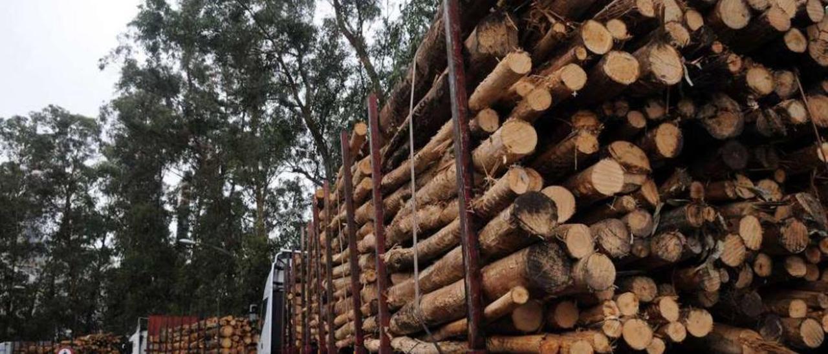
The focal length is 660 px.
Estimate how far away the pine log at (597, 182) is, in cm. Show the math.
Endpoints: (574, 195), (623, 168)
True size ≈ 27.8 cm
Apparent size = √((623 − 574)² + (195 − 168)²) = 56 px
Depth = focal length × true size / apparent size = 660 × 27.8 / 56 = 327.6 cm
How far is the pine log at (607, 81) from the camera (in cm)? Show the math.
Endpoints: (578, 101), (635, 57)
True size ≈ 35.7 cm
Apparent size = √((635 − 578)² + (101 − 57)²) = 72 px
Depth = focal length × true size / apparent size = 660 × 35.7 / 72 = 327.3 cm
